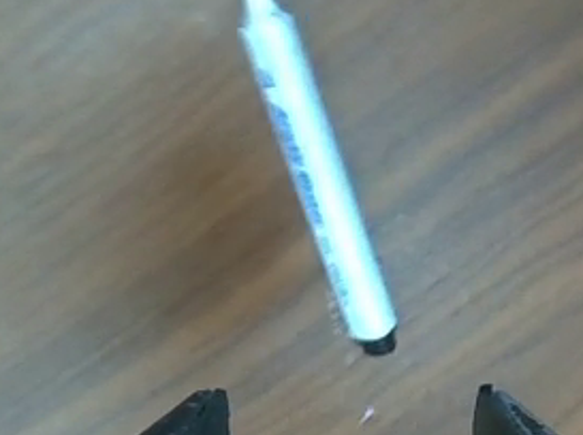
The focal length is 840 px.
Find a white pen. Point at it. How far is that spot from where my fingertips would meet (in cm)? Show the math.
Where the fingertips would meet: pixel (348, 408), depth ≈ 14.9 cm
White pen: pixel (270, 37), depth ≈ 20.4 cm
Ahead = object depth - fingertip depth = 20.4 - 14.9 = 5.5 cm
Right of the fingertips ≈ -2.0 cm
Down from the fingertips ≈ -8.4 cm
Total distance = sqrt(ahead^2 + right^2 + down^2) = sqrt(5.5^2 + (-2.0)^2 + (-8.4)^2) = 10.2 cm
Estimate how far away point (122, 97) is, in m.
0.210
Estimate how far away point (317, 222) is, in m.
0.222
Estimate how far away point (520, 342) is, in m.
0.252
